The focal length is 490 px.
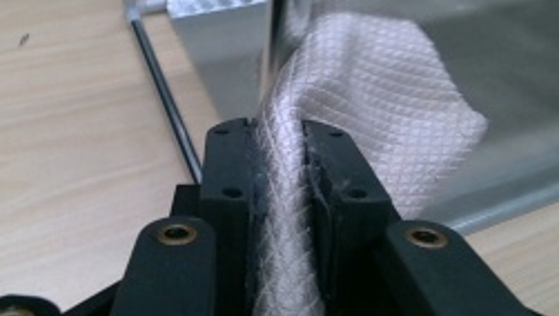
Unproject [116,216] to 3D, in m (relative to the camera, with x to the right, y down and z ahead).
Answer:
(-0.090, 0.032, 0.260)

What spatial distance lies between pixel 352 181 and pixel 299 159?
18mm

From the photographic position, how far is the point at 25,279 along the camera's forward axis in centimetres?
23.1

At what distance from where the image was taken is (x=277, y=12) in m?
0.095

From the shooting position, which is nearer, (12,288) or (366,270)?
(366,270)

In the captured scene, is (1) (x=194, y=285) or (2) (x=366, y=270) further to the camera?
(2) (x=366, y=270)

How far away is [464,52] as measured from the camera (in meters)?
0.394

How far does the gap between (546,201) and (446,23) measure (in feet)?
0.608

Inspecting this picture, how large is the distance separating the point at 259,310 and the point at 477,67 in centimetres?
34.7

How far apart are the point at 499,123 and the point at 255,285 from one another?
0.300m

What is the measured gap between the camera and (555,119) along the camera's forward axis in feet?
1.148

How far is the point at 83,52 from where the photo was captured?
351mm

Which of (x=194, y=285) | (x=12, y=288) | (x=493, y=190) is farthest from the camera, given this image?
(x=493, y=190)

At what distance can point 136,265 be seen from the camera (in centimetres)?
6.5

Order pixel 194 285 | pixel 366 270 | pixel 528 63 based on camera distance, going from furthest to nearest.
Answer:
1. pixel 528 63
2. pixel 366 270
3. pixel 194 285

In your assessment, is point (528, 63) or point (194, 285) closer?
point (194, 285)

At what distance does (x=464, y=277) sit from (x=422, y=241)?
0.40 inches

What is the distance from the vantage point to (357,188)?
0.083 meters

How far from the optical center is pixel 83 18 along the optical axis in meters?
0.380

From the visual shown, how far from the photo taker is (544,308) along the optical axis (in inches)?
9.98

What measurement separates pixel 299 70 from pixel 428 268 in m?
0.083

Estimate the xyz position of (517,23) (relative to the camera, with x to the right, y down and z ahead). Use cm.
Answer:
(20.4, -11.6, 43.0)

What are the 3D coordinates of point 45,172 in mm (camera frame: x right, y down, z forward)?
(-138, 9, 275)
